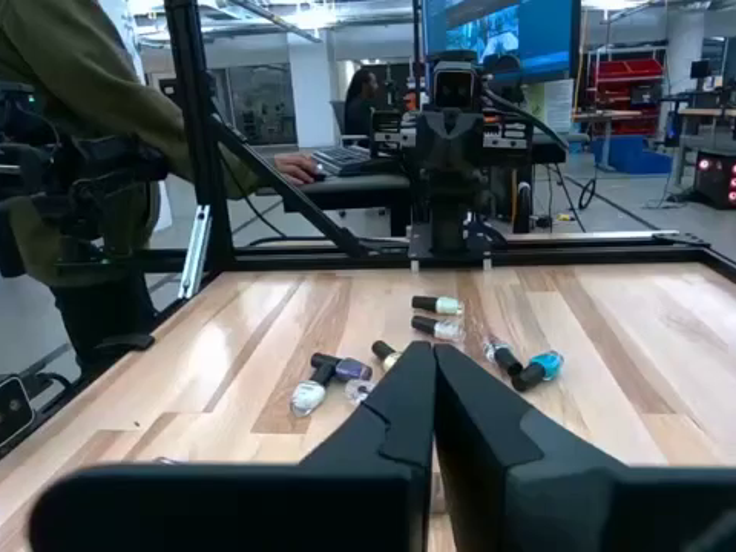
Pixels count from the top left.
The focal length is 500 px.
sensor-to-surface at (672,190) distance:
16 ft.
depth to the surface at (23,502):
1 ft.
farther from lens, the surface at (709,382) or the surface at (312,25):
The surface at (312,25).
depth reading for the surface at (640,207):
15 ft.
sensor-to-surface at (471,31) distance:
4 ft.
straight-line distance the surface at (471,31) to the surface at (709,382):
4 ft.
